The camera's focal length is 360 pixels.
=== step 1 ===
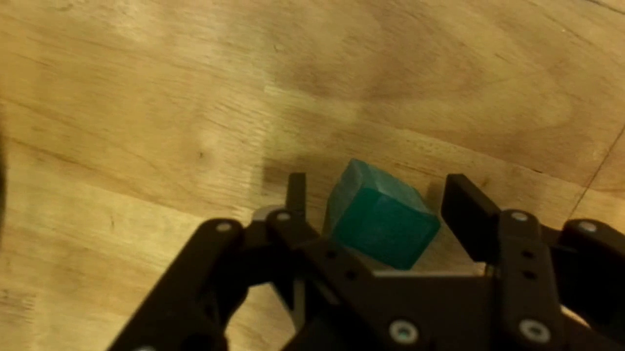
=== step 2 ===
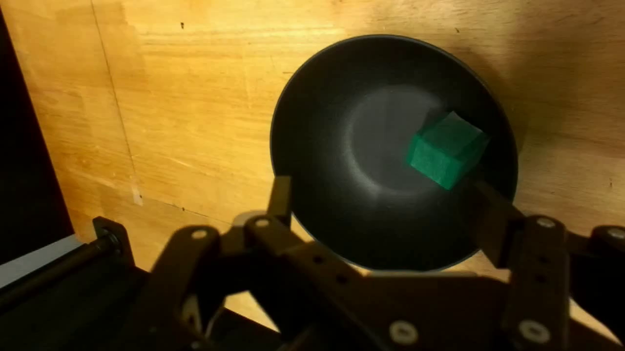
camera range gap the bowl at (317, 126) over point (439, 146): 76 mm
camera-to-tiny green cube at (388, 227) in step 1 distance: 139 mm
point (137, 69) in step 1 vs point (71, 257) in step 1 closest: point (137, 69) in step 1
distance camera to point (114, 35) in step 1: 165 mm
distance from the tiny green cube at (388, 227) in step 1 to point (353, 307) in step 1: 69 mm
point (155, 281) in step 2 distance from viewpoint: 89 mm
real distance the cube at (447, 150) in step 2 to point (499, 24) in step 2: 95 mm
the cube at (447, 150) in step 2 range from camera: 222 mm
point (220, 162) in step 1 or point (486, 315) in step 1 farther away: point (220, 162) in step 1
